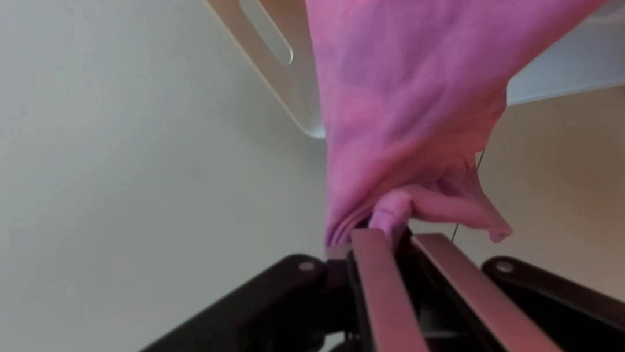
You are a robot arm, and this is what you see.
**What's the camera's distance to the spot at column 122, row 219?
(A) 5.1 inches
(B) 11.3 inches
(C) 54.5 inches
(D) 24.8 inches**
(D)

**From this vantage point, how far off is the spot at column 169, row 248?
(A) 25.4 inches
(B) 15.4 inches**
(A)

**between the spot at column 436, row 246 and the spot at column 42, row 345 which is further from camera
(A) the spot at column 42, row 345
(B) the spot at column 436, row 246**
(A)

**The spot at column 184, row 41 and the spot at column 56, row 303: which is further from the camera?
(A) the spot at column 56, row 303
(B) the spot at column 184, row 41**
(B)

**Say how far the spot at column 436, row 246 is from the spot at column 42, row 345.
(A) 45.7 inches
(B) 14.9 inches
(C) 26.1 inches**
(C)

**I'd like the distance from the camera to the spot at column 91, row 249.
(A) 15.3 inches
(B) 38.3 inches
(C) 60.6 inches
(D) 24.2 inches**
(D)

